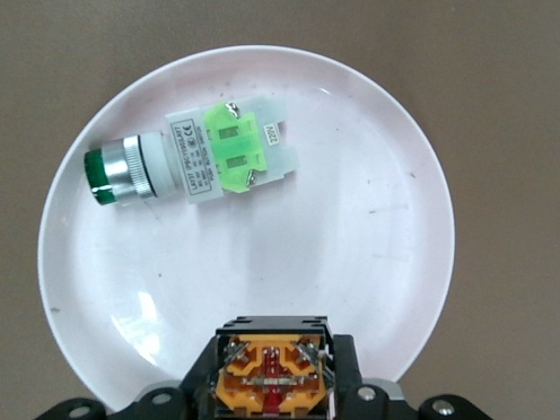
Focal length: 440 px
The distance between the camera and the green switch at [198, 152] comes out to 174 mm.
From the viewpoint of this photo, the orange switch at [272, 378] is 129 mm away.
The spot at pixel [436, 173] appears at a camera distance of 204 mm.
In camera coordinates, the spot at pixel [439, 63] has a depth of 213 mm.
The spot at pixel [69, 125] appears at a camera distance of 191 mm.
